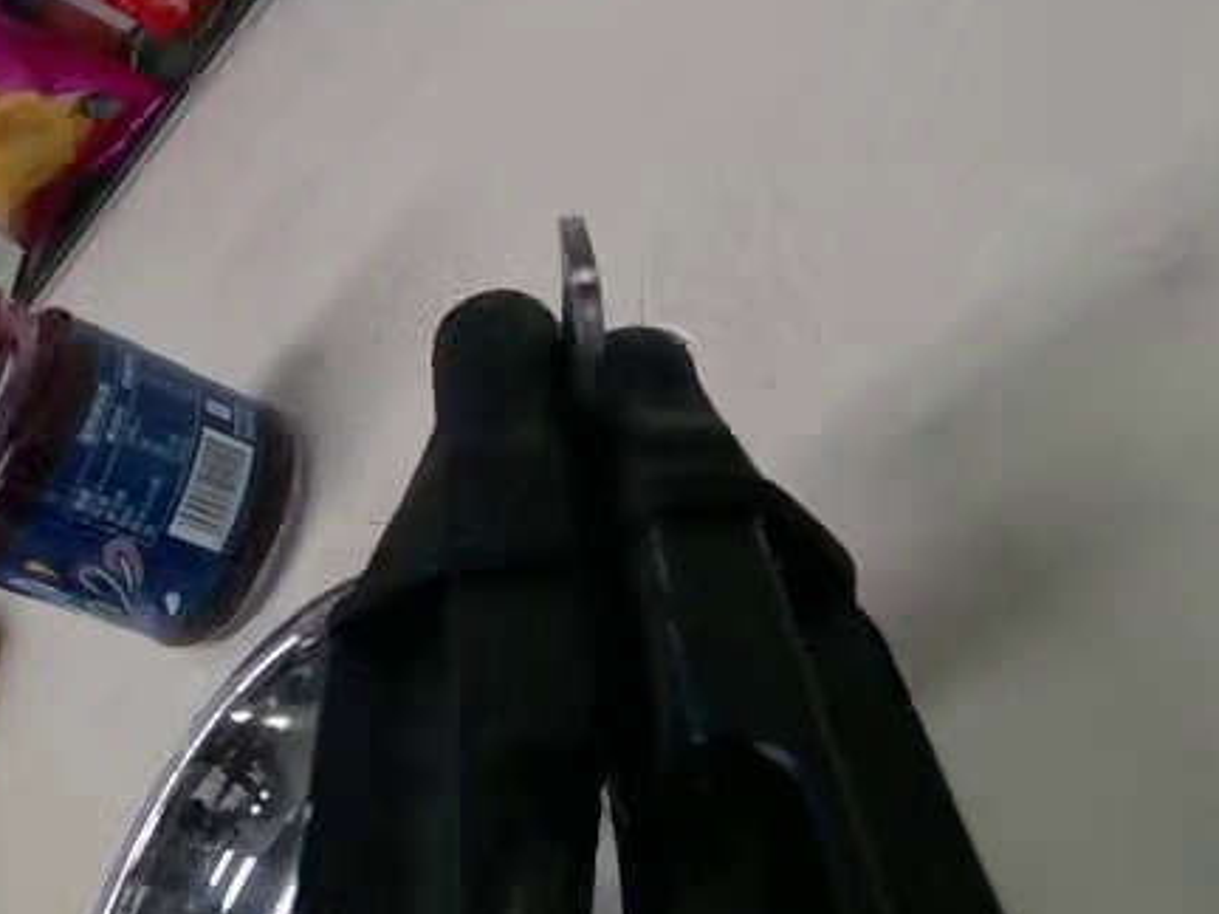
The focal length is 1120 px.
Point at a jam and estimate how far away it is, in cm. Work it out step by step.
Pixel: (60, 466)
Opposite edges: (23, 593), (136, 347)
Size in pixels = √((136 - 23)² + (593 - 347)²) = 271 px
Real size ≈ 5.4 cm
Depth = focal length · real size / size in pixels = 1120 · 5.4 / 271 = 22.3 cm
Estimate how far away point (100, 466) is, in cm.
21.7
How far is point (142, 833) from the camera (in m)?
0.182
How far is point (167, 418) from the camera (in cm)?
22.6
